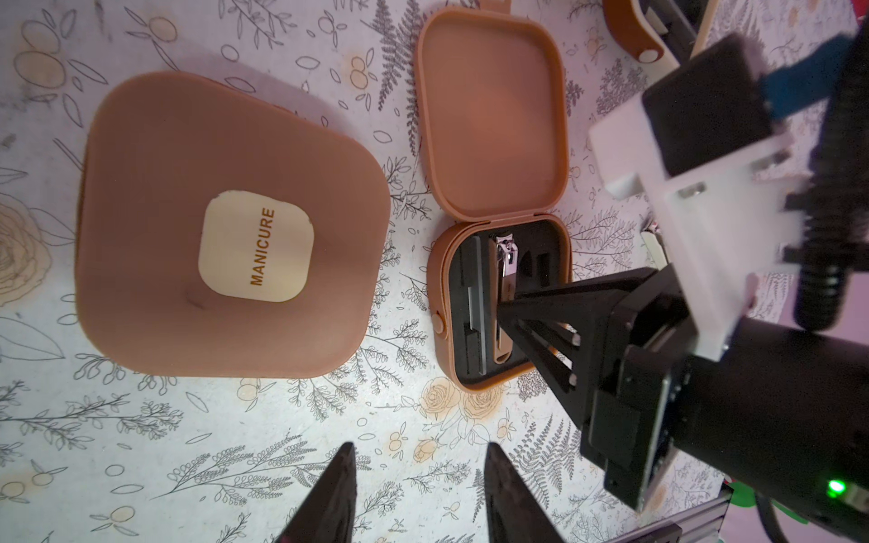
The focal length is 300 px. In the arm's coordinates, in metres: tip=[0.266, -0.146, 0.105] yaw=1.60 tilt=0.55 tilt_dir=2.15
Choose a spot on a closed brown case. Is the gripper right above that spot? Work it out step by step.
Closed brown case: pixel (225, 225)
Where the gripper would land: (350, 346)
Error right in the picture ≈ -0.052 m
Error up in the picture ≈ 0.066 m
Picture right, in the arm's axes = (cos(yaw), sin(yaw)) = (cos(1.60), sin(1.60)) = (-0.029, 1.000)
Picture up, in the arm's axes = (-sin(yaw), cos(yaw)) = (-1.000, -0.029)
Move = error right × picture right + error up × picture up = -0.052 × (-0.029, 1.000) + 0.066 × (-1.000, -0.029) = (-0.064, -0.054) m
New position = tip + move = (0.266, -0.146) + (-0.064, -0.054) = (0.202, -0.200) m
Length of the move = √((-0.064)² + (-0.054)²) = 0.084 m
Lined up (within 0.02 m)? 0.084 ≥ 0.02, so no
